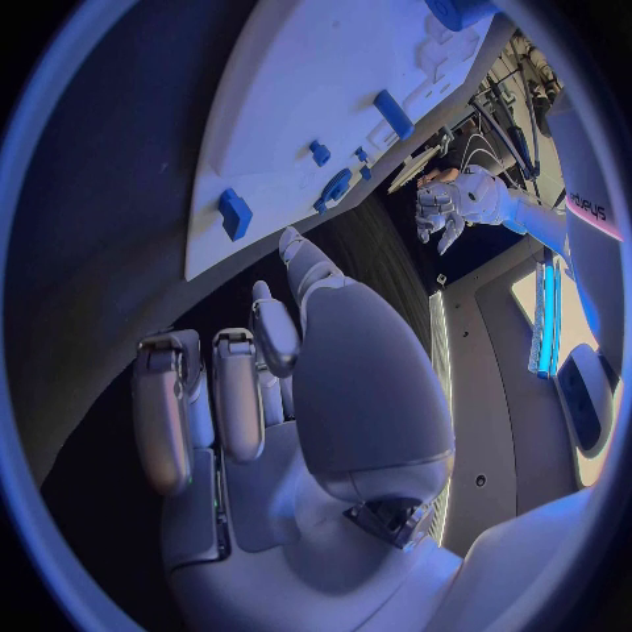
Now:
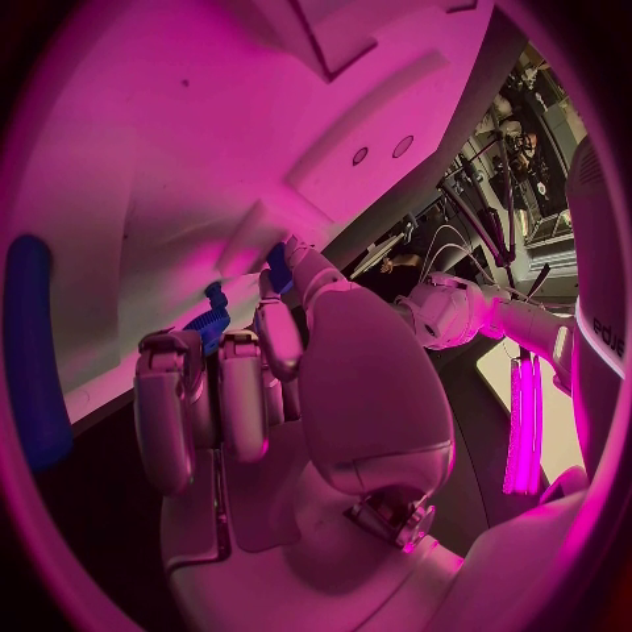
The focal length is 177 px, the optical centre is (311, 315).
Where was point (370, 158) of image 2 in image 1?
[431, 94]
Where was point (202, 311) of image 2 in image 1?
[345, 165]
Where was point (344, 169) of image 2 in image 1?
[422, 99]
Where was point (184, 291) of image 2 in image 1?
[355, 144]
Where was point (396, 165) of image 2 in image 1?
[441, 94]
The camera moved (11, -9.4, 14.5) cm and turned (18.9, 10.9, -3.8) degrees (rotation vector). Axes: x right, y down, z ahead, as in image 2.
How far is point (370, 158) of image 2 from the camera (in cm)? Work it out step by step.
Match in image 1: (431, 94)
Lens distortion: too large to triangulate
Estimated depth ≈ 10.1 cm
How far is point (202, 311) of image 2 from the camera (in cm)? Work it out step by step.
Match in image 1: (345, 165)
Lens distortion: too large to triangulate
Estimated depth ≈ 14.2 cm
